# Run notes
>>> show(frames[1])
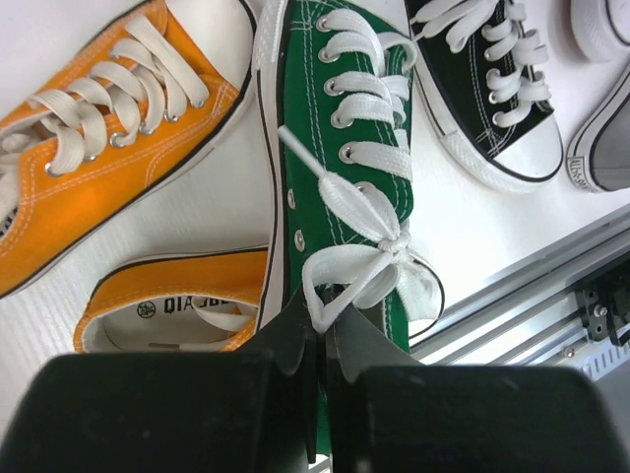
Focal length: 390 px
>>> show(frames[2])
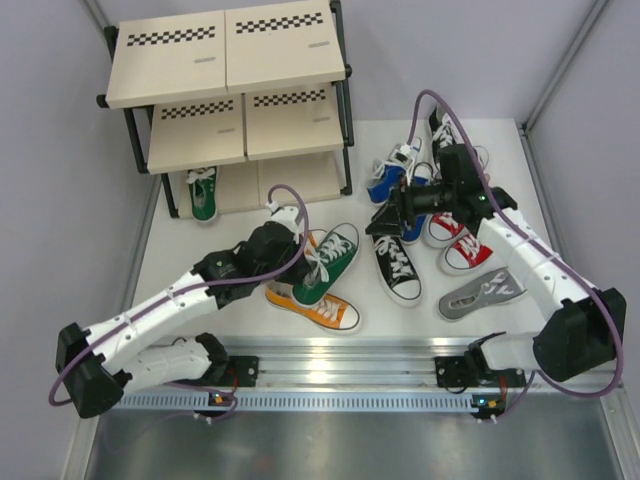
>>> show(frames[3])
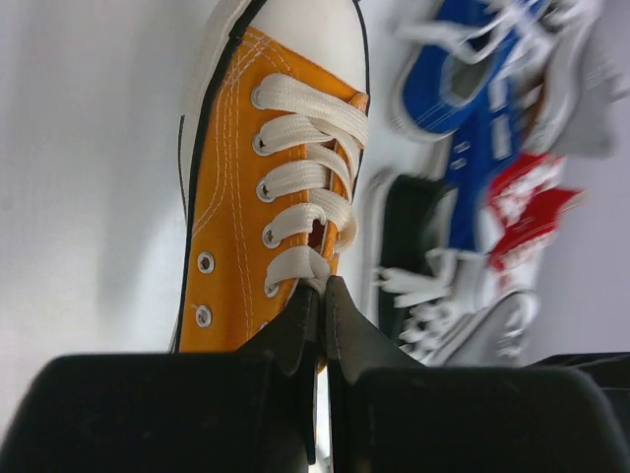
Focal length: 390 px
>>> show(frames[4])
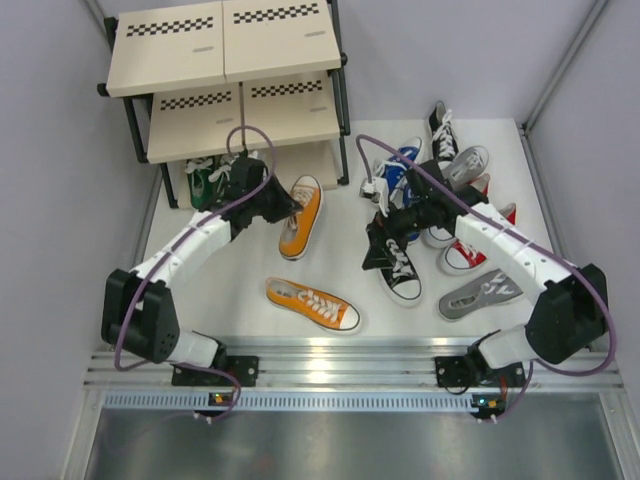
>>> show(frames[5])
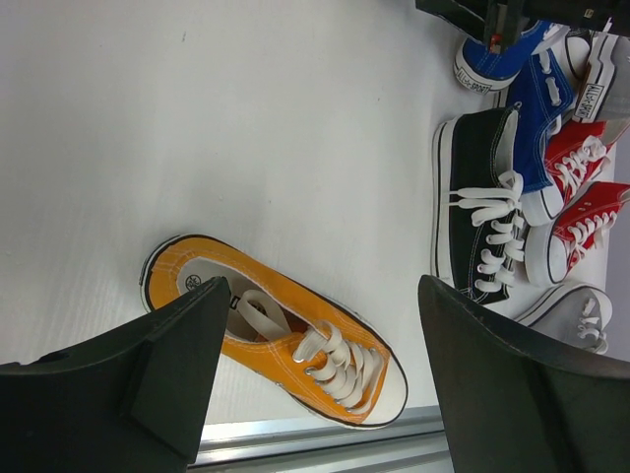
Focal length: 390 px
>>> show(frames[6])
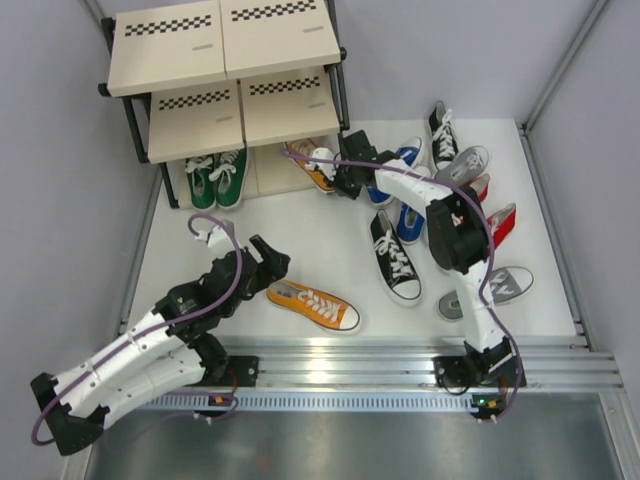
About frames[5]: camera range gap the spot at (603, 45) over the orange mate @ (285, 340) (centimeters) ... 26.7
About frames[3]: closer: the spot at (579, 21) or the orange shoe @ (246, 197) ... orange shoe @ (246, 197)
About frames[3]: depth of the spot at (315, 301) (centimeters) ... 11.6
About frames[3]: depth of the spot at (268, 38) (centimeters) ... 13.7
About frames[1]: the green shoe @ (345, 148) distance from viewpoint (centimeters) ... 13.9
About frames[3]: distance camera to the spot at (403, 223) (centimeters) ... 34.7
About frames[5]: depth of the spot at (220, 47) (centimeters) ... 28.4
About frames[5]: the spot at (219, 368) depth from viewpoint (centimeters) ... 28.5
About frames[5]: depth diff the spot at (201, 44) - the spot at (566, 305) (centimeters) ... -23.9
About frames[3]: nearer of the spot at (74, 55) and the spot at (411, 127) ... spot at (74, 55)
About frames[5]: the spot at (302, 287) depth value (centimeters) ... 29.0
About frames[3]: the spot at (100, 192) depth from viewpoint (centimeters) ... 22.5
